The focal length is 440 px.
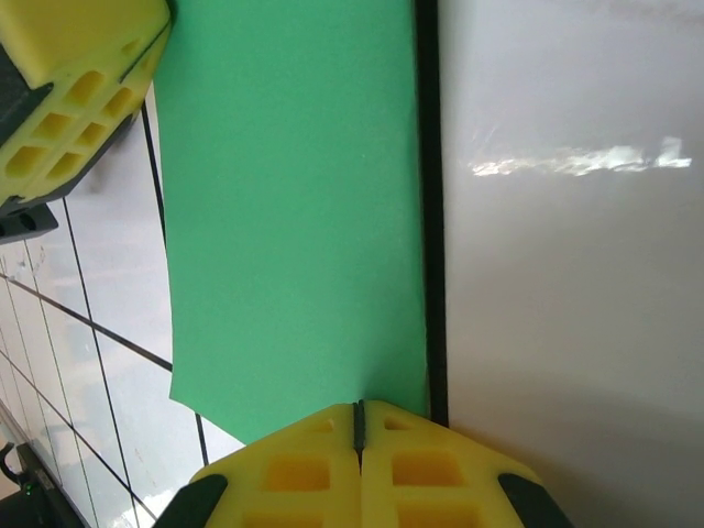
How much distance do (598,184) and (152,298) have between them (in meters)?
0.15

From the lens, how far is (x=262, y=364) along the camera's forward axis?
0.382 feet

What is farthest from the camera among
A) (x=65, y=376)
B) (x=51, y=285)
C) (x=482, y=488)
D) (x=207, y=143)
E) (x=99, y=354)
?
(x=65, y=376)

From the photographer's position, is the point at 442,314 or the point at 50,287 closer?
the point at 442,314

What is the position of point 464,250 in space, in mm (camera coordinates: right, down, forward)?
(18, -3, 71)

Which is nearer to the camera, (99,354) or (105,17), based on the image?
(105,17)

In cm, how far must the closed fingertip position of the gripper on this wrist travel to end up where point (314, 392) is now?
1.6

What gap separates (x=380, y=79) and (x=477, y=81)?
18mm

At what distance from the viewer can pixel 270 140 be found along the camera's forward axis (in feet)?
0.31

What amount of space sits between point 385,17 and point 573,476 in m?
0.08

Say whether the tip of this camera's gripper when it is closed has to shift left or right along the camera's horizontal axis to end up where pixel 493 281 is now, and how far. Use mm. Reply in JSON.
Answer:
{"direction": "right", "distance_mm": 20}

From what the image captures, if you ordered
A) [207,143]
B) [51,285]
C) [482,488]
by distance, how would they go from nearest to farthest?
[482,488]
[207,143]
[51,285]

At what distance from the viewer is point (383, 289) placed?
8.3 centimetres

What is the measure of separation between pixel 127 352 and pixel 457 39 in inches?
7.39

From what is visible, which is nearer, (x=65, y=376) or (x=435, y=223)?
(x=435, y=223)

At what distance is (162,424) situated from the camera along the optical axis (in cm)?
18.4

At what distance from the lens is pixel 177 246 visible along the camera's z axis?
0.13 metres

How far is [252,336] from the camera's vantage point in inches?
4.59

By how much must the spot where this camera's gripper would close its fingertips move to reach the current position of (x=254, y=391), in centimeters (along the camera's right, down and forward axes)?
(-2.9, 0.0, 2.9)

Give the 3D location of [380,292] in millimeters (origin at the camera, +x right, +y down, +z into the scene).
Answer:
(5, 4, 84)

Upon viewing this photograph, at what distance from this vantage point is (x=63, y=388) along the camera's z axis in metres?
0.30

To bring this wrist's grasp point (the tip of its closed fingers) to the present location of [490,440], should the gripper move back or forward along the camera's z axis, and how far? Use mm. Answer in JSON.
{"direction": "back", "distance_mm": 17}

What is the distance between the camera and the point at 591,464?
6.5 cm

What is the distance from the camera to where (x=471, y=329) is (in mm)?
73

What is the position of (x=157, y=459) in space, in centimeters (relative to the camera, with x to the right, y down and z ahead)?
(-8.9, 8.8, 19.8)

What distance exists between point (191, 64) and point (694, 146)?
0.10m
